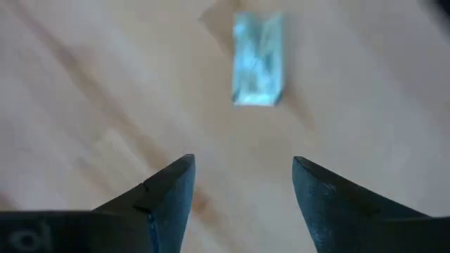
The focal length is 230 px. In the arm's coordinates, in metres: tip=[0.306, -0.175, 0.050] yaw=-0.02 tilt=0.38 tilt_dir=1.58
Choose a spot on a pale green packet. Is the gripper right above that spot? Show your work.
Pale green packet: at (258, 69)
Where the gripper would land: (242, 158)
Error right in the picture ≈ 0.010 m
Error up in the picture ≈ 0.059 m
Picture right, in the arm's axes = (cos(yaw), sin(yaw)) = (cos(-0.02), sin(-0.02)) = (1.000, -0.020)
Picture up, in the arm's axes = (-sin(yaw), cos(yaw)) = (0.020, 1.000)
Move = error right · picture right + error up · picture up = 0.010 · (1.000, -0.020) + 0.059 · (0.020, 1.000) = (0.011, 0.059) m
Target = tip + move = (0.306, -0.175) + (0.011, 0.059) = (0.317, -0.116) m
Distance to move = √(0.011² + 0.059²) = 0.060 m
Lined up (within 0.02 m)? 0.060 ≥ 0.02, so no
